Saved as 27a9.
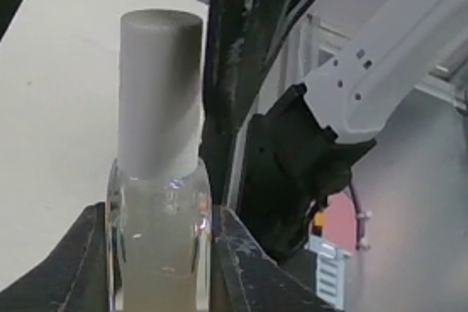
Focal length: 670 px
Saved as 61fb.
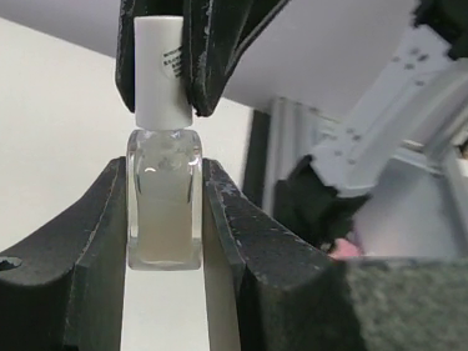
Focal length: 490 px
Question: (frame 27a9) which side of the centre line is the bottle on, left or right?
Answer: left

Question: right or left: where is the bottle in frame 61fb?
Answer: left

